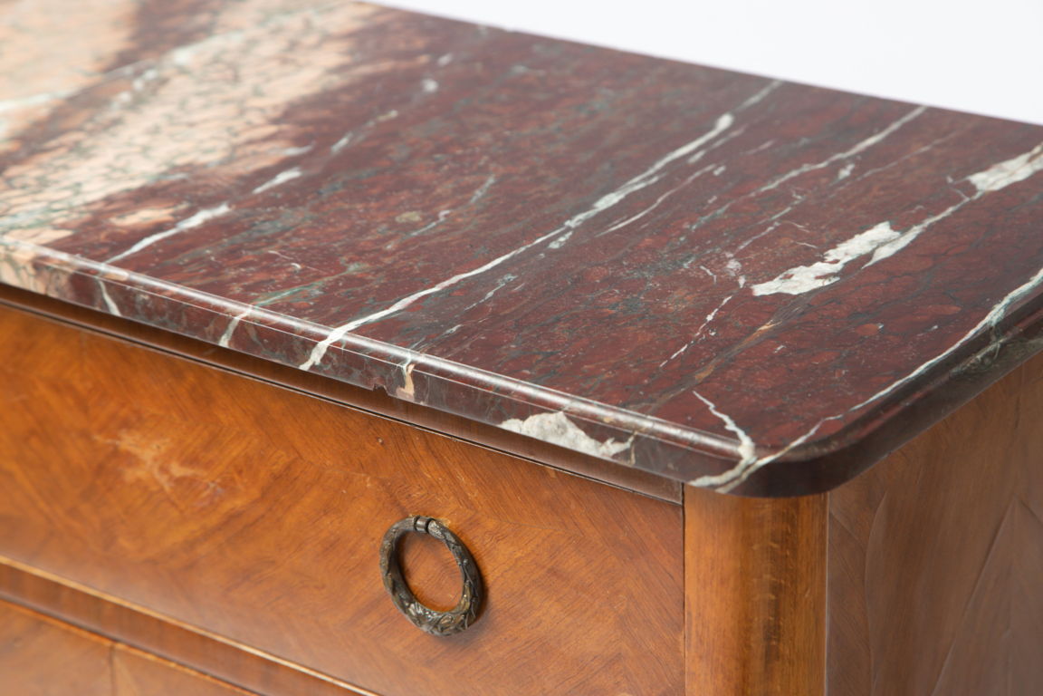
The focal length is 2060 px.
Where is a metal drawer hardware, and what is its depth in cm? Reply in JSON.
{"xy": [406, 594], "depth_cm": 105.0}
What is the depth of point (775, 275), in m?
1.03
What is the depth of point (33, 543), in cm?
121.4
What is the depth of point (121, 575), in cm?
117.5
